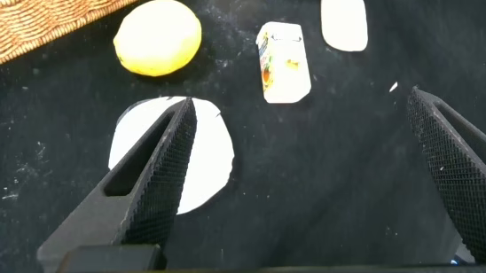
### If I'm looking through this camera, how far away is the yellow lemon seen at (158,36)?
The camera is separated from the yellow lemon seen at (158,36) by 9.8 inches.

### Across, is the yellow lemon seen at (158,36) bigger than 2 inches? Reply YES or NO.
YES

